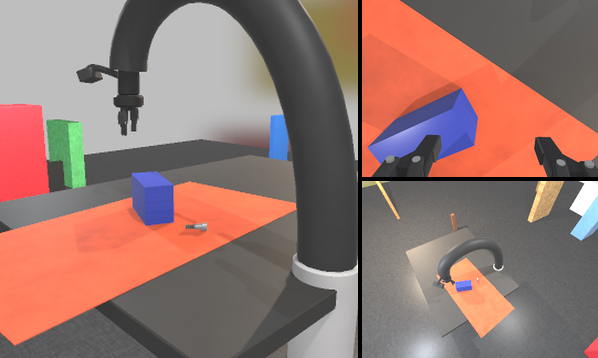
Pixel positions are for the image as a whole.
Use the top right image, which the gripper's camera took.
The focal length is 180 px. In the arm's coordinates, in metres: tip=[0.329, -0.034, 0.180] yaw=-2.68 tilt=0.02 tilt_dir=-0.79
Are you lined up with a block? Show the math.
Block: at (430, 120)
Spot straight below the gripper: (488, 80)
Offset right in the image ≈ -0.069 m
Offset up in the image ≈ -0.028 m
Image right, in the arm's axes = (cos(yaw), sin(yaw)) = (cos(-2.68), sin(-2.68)) = (-0.895, -0.445)
Image up, in the arm's axes = (-sin(yaw), cos(yaw)) = (0.445, -0.895)
Move = offset right · image right + offset up · image up = -0.069 · (-0.895, -0.445) + (-0.028) · (0.445, -0.895) = (0.049, 0.056) m
Target = tip + move = (0.329, -0.034) + (0.049, 0.056) = (0.378, 0.022) m
Length of the move = √(0.049² + 0.056²) = 0.074 m
Lined up (within 0.02 m)? 0.074 ≥ 0.02, so no
